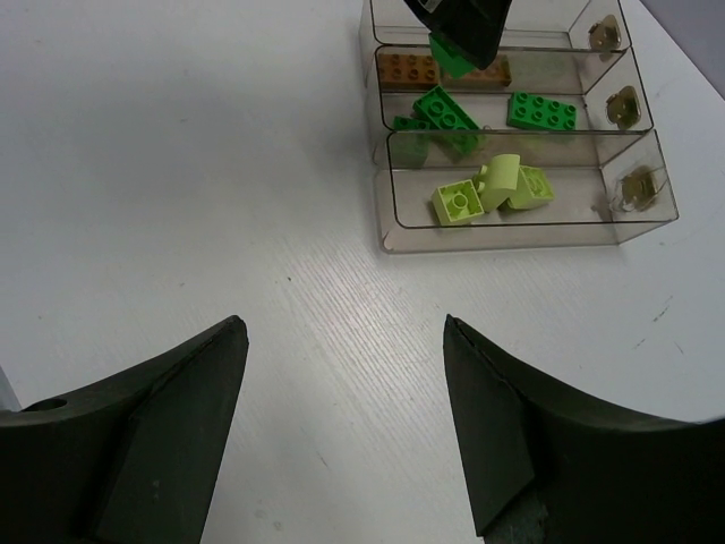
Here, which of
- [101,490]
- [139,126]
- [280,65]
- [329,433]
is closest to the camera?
[101,490]

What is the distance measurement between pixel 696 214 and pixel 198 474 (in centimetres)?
49.7

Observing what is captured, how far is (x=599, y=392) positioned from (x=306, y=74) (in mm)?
380

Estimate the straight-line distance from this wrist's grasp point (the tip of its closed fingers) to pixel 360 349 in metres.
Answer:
0.20

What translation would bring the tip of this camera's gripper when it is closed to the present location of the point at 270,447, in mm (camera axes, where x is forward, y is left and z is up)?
(174, 61, -106)

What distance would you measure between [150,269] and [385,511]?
0.26 m

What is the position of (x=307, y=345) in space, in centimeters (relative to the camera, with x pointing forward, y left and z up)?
(34.6, 4.3, -5.1)

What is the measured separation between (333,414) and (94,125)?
308 millimetres

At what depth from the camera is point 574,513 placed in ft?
0.21

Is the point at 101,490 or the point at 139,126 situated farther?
the point at 139,126

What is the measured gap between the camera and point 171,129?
37.5 centimetres

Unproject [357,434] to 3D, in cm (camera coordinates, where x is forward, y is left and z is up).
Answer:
(33.4, 0.4, -11.7)

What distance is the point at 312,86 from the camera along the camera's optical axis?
1.327 ft

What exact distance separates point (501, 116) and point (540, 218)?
4.22 inches

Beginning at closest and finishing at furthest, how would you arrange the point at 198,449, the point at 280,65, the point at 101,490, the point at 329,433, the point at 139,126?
1. the point at 101,490
2. the point at 198,449
3. the point at 329,433
4. the point at 139,126
5. the point at 280,65

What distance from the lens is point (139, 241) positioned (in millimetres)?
348

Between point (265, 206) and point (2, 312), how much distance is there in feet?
0.68

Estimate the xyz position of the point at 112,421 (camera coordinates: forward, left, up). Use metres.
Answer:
(0.070, 0.040, -0.023)

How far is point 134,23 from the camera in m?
0.40

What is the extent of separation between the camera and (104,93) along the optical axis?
0.38 meters

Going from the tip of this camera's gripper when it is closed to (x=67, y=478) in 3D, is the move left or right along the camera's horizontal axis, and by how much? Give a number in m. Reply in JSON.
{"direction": "left", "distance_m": 0.034}

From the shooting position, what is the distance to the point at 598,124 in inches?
16.68

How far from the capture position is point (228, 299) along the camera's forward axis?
1.136ft

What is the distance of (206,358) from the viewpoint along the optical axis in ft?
0.37

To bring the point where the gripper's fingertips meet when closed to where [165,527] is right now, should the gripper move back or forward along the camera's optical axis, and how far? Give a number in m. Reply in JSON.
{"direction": "back", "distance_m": 0.059}

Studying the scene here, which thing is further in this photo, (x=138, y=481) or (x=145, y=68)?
(x=145, y=68)

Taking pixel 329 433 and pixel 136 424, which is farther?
pixel 329 433
